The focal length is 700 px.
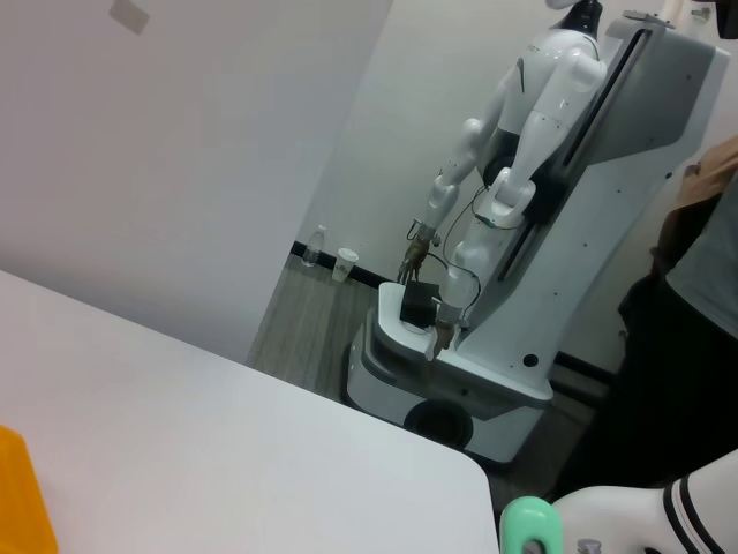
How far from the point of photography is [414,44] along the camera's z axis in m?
2.538

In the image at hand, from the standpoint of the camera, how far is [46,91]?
0.629 m

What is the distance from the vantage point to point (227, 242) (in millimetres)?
696

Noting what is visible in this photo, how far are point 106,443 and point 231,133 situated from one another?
293 mm

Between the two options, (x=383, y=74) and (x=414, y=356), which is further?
(x=383, y=74)

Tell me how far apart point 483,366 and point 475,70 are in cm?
114.1

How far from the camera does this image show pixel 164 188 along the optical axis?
67.1 cm

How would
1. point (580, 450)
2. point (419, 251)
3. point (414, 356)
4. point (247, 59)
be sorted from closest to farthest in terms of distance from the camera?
point (247, 59) → point (580, 450) → point (414, 356) → point (419, 251)

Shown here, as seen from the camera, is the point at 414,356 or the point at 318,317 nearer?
the point at 414,356

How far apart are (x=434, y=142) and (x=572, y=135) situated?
89.4 cm

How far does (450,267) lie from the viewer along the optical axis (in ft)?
5.872

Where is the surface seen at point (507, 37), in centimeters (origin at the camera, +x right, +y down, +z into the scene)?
(52.3, -86.5, 251.9)

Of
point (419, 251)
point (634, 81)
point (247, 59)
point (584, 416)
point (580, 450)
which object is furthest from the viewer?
point (584, 416)

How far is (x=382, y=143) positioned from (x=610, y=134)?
3.541 ft

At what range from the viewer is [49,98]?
0.632 m

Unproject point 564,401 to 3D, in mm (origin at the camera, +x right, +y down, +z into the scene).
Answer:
(784, 466, 2723)

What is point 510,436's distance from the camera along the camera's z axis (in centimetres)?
208.9

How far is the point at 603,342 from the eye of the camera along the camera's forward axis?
301.2 cm

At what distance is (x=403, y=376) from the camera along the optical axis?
198.9 cm

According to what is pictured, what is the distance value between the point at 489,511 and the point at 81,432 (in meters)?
0.360

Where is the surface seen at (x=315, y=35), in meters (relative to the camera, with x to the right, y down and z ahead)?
(-0.040, -0.214, 0.616)

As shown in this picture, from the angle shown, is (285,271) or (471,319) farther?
(285,271)

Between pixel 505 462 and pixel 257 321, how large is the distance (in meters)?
1.577
